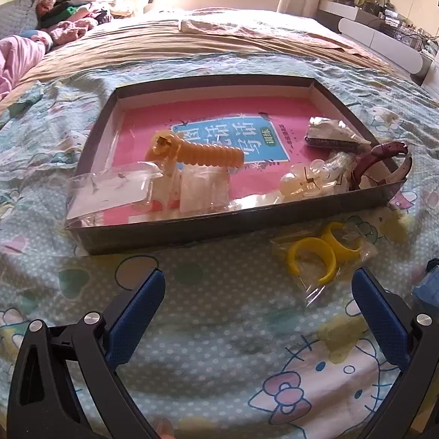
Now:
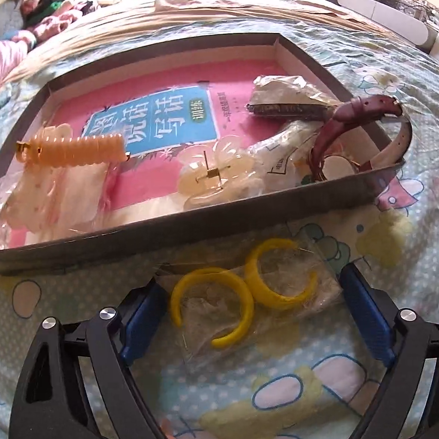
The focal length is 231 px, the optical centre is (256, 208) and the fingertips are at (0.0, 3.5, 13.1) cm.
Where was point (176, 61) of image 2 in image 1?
[233, 92]
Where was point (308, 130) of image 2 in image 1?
[349, 158]
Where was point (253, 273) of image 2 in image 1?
[332, 240]
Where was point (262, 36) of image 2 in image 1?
[301, 79]
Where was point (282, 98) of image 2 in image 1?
[330, 135]
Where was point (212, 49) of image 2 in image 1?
[262, 86]
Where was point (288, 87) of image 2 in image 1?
[334, 128]
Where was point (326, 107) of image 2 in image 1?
[359, 144]
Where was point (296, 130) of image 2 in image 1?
[344, 158]
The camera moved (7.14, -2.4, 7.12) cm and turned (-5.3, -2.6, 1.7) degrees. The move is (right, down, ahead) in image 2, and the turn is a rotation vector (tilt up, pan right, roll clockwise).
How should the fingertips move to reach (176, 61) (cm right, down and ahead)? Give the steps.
In image 1: (233, 92)
Lens distortion: too large to triangulate
Depth by eye ≈ 21.9 cm
Right of the camera ≈ -9.4 cm
Down from the camera ≈ -17.1 cm
From the fingertips = (right, down, depth) - fingertips = (-9.4, -17.1, 21.9) - (0.0, 3.5, 13.1) = (-9.4, -20.6, 8.8) cm
Would closing now pinch that exact spot? no
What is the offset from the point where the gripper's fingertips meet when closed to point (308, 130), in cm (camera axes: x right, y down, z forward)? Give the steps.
In image 1: (349, 158)
Lens distortion: too large to triangulate
Depth by eye ≈ 14.3 cm
Right of the camera ≈ 3.4 cm
Down from the camera ≈ -5.1 cm
From the fingertips = (right, down, depth) - fingertips = (3.4, -5.1, 14.3) - (0.0, 3.5, 13.1) = (3.4, -8.6, 1.2) cm
Would closing now pinch that exact spot? no
